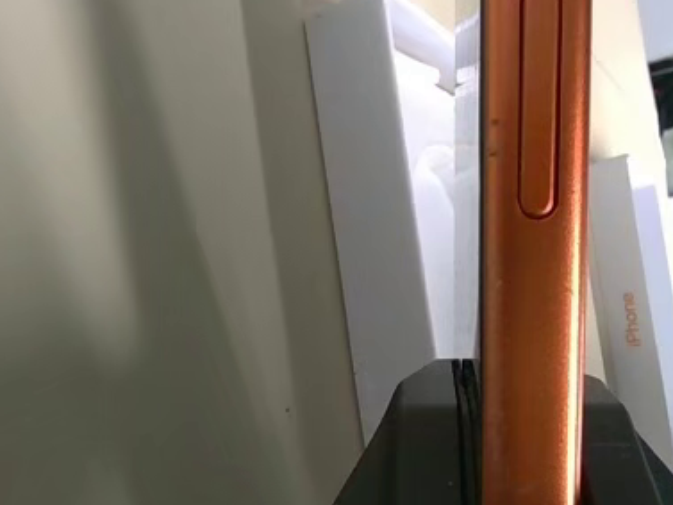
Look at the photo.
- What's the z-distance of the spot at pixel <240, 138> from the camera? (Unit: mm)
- 140 millimeters
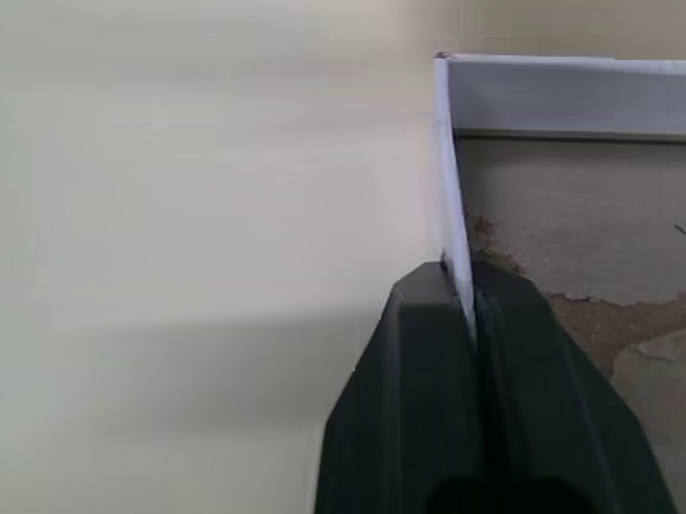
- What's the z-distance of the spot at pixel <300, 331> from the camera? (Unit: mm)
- 105 millimeters
